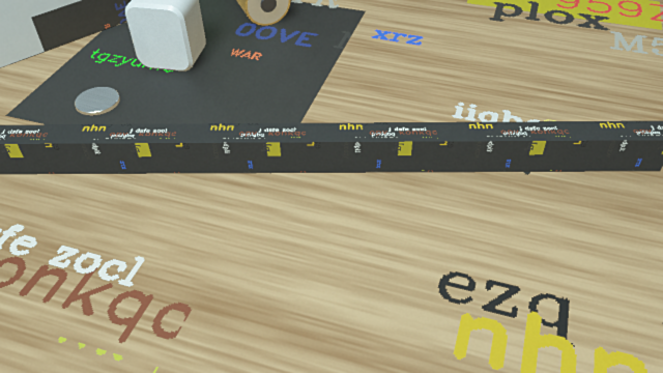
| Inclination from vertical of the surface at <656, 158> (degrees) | 0 deg |
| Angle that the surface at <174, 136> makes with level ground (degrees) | 0 deg |
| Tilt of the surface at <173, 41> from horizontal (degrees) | 90 deg |
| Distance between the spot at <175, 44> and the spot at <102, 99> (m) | 0.044 m |
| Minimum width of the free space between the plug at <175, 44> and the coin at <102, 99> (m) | 0.022 m |
